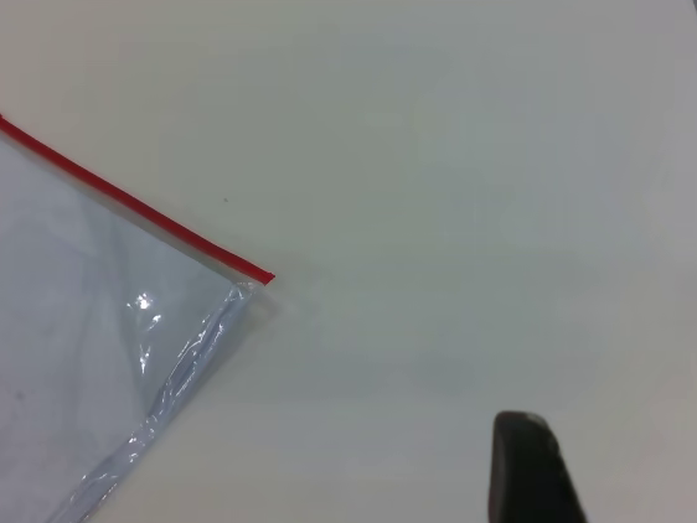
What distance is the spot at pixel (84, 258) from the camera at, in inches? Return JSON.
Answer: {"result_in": 22}
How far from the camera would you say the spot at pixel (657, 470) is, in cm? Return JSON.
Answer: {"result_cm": 47}
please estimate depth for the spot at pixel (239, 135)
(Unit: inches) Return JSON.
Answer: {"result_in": 24}
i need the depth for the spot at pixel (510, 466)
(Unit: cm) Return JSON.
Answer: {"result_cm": 10}
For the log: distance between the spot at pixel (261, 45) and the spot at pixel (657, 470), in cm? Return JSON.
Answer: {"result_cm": 46}
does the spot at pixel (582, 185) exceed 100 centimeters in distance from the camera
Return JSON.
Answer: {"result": false}
